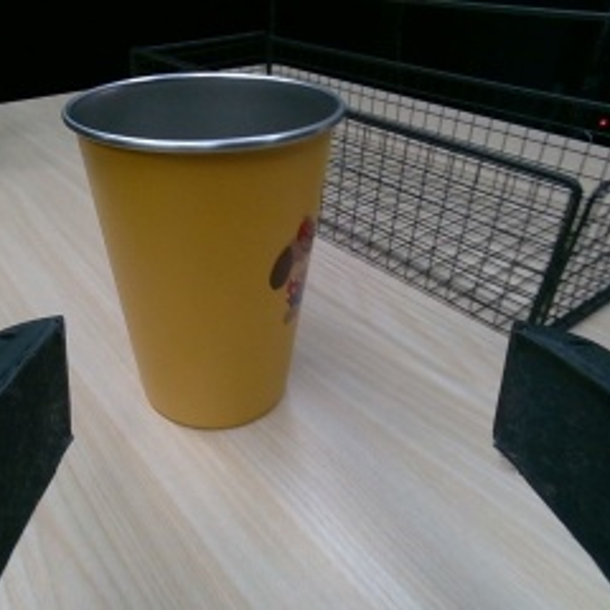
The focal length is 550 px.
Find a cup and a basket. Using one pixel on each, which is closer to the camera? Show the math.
Cup: pixel (204, 143), depth ≈ 13.5 cm
Basket: pixel (522, 209), depth ≈ 36.7 cm
Compare the depths: 13.5 < 36.7
Closer: cup
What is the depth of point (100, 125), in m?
0.185
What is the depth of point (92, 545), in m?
0.169
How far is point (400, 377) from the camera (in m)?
0.232
